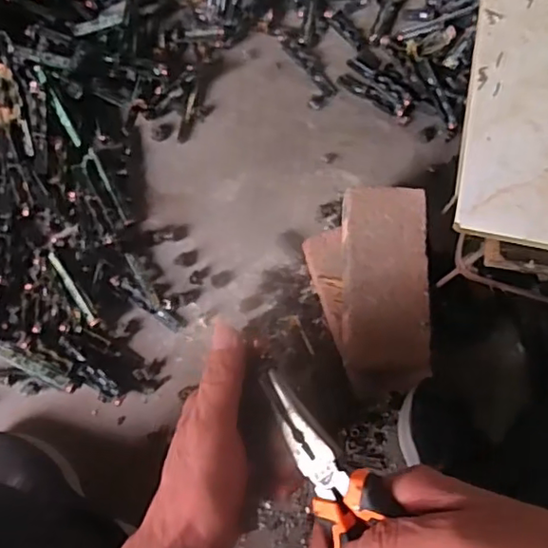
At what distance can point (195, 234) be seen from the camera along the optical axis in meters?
0.79

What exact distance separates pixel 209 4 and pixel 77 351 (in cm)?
47.5

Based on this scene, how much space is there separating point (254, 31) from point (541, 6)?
20.47 inches

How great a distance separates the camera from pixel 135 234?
77.7 centimetres

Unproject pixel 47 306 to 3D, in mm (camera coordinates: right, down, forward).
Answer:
(-271, 47, 755)

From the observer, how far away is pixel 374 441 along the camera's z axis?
743 millimetres

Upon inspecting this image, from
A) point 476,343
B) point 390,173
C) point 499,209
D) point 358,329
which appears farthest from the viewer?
point 390,173

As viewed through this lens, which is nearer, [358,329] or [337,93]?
[358,329]

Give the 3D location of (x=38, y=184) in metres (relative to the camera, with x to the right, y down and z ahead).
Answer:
(-0.277, -0.098, 0.772)

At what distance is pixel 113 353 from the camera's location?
742 millimetres

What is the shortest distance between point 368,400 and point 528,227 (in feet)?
1.48

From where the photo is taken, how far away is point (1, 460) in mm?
671

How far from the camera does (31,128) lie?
771mm

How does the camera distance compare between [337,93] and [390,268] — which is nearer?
[390,268]

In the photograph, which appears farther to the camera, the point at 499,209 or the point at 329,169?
the point at 329,169

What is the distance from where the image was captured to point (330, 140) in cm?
83.7

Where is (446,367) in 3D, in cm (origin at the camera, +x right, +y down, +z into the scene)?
(22.8, 12.5, 74.9)

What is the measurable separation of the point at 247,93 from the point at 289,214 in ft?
0.56

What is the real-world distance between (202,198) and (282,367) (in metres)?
0.24

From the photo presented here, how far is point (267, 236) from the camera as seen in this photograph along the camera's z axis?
784 millimetres

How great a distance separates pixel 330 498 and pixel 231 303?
0.49m

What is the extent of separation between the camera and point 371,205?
73.1 centimetres

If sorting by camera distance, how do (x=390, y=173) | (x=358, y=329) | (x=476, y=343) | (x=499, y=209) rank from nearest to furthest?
(x=499, y=209), (x=358, y=329), (x=476, y=343), (x=390, y=173)
